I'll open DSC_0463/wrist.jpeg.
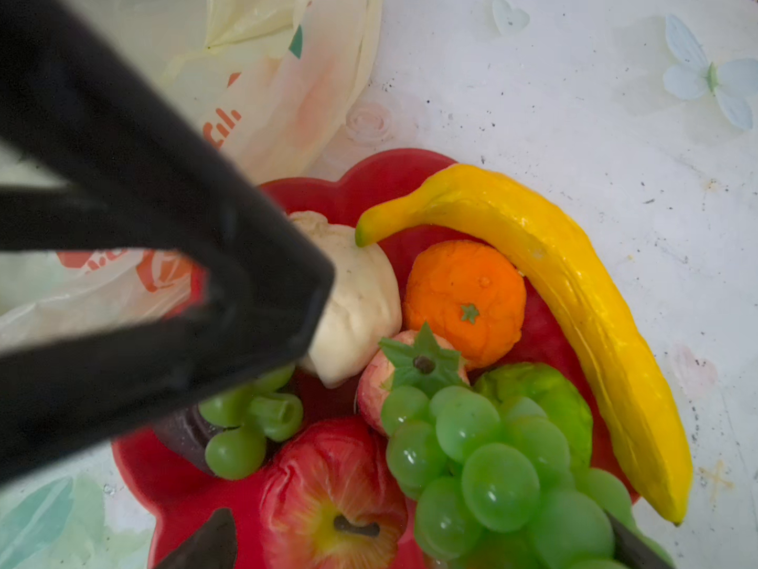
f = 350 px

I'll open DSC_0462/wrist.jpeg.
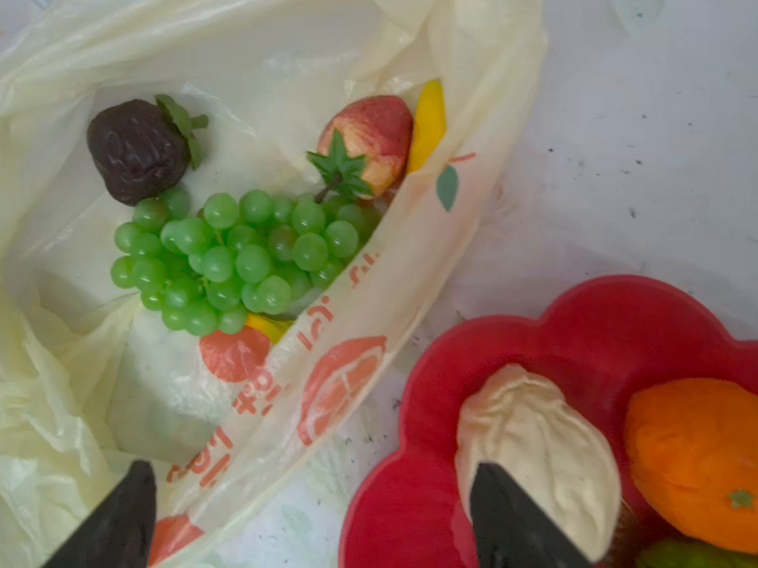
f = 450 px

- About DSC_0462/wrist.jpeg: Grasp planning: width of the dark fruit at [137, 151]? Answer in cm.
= 5.0
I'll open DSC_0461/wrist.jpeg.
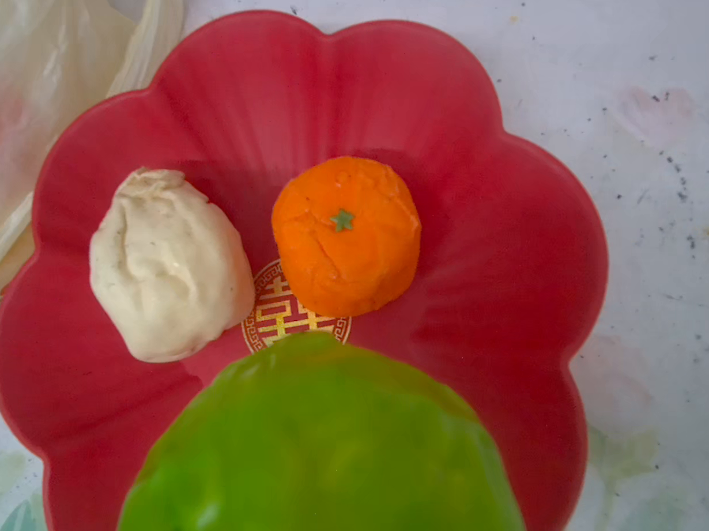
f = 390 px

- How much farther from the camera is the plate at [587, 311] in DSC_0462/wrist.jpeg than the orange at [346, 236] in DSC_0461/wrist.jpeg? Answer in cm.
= 6.6
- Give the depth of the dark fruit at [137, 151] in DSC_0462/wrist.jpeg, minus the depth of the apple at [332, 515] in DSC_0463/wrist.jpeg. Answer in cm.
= 11.8
